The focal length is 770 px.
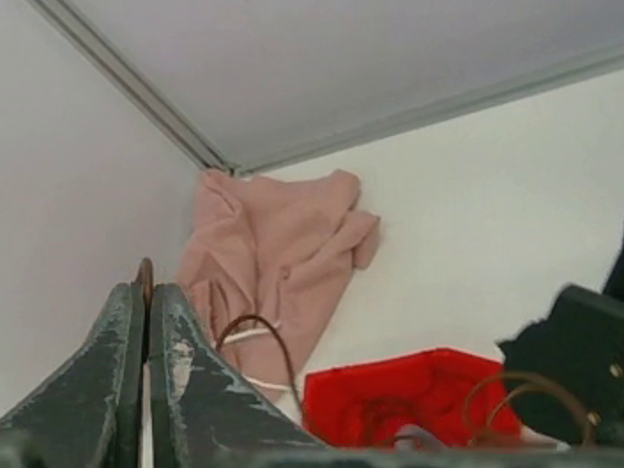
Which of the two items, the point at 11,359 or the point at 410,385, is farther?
the point at 11,359

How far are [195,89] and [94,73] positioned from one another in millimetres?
144

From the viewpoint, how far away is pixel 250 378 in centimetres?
84.8

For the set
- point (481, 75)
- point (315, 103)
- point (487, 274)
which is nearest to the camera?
point (487, 274)

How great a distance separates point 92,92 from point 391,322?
19.66 inches

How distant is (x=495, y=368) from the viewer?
0.693m

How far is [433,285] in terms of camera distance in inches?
32.56

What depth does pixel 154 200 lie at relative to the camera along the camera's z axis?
1066mm

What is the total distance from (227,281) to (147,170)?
241 mm

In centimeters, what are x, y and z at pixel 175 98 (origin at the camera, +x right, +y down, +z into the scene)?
(-19.8, -19.7, 108.9)

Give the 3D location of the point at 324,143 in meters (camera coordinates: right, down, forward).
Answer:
(0.013, -0.125, 1.080)

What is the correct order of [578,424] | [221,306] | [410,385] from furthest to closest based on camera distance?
1. [221,306]
2. [410,385]
3. [578,424]

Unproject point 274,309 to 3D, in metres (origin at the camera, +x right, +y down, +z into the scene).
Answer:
(-0.046, 0.087, 0.886)

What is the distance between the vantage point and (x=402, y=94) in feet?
3.386

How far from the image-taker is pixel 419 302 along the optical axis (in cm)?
82.4

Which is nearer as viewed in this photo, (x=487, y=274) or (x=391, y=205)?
(x=487, y=274)

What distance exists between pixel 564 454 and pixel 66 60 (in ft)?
3.347

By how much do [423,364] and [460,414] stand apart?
0.204ft

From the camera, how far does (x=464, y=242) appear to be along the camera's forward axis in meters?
0.839

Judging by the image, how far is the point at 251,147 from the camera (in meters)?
1.158

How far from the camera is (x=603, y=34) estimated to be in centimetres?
92.5

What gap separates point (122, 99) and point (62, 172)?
17.2 cm

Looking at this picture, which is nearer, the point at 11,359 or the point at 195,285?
the point at 11,359
